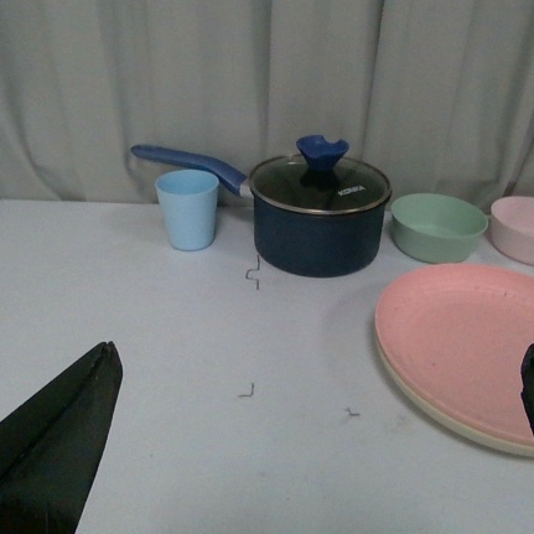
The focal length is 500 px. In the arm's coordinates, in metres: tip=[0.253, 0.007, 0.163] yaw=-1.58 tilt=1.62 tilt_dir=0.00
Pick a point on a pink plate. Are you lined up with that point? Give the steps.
Pink plate: pixel (508, 341)
Where the gripper would land if lowered vertically: below the picture
Gap right in the picture ≈ 0.231 m
Gap up in the picture ≈ 0.295 m
Picture right, in the arm's axes = (cos(yaw), sin(yaw)) = (cos(-1.58), sin(-1.58)) = (-0.009, -1.000)
Picture up, in the arm's axes = (-sin(yaw), cos(yaw)) = (1.000, -0.009)
Move = gap right × picture right + gap up × picture up = 0.231 × (-0.009, -1.000) + 0.295 × (1.000, -0.009) = (0.293, -0.234) m
New position = tip + move = (0.253, 0.007) + (0.293, -0.234) = (0.546, -0.227) m
Length of the move = √(0.293² + (-0.234)²) = 0.375 m
Lined up (within 0.02 m)? 0.375 ≥ 0.02, so no
